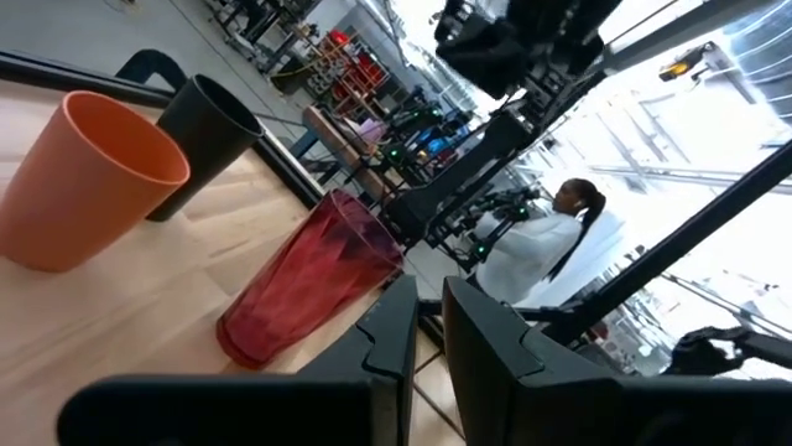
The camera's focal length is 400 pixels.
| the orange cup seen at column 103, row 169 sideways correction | 17.4 cm left. |
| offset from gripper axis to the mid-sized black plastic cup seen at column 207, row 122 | 17.3 cm left and 2.4 cm up. |
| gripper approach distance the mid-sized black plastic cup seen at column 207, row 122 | 25.0 cm. |
